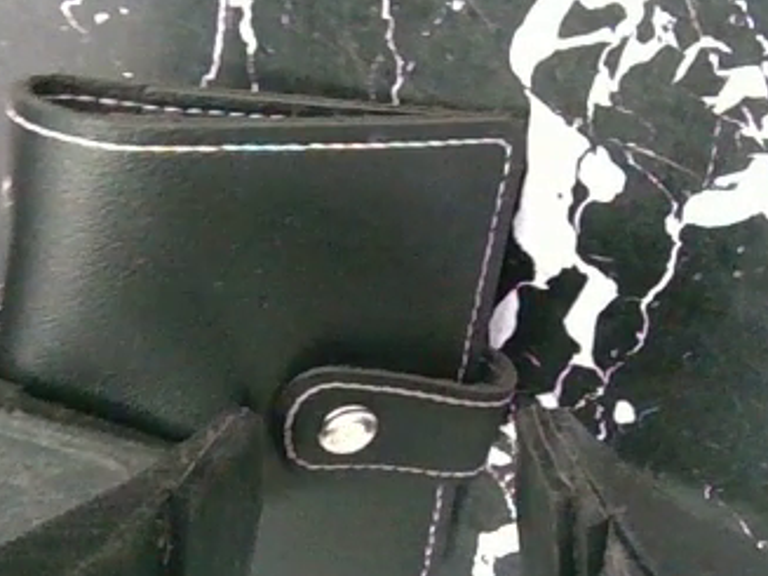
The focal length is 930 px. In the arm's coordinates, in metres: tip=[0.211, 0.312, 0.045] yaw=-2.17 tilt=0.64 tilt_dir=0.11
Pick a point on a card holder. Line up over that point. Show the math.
Card holder: at (283, 257)
Going straight down, the gripper lands at: (388, 423)
Error right in the image ≈ -0.012 m
Error up in the image ≈ 0.030 m
Image right, in the arm's axes = (cos(yaw), sin(yaw)) = (cos(-2.17), sin(-2.17)) = (-0.564, -0.826)
Image up, in the arm's axes = (-sin(yaw), cos(yaw)) = (0.826, -0.564)
Move = error right × image right + error up × image up = -0.012 × (-0.564, -0.826) + 0.030 × (0.826, -0.564) = (0.032, -0.007) m
Goal = tip + move = (0.211, 0.312) + (0.032, -0.007) = (0.243, 0.305) m
Length of the move = √(0.032² + (-0.007)²) = 0.033 m
Already lined up (within 0.02 m)? 0.033 ≥ 0.02, so no
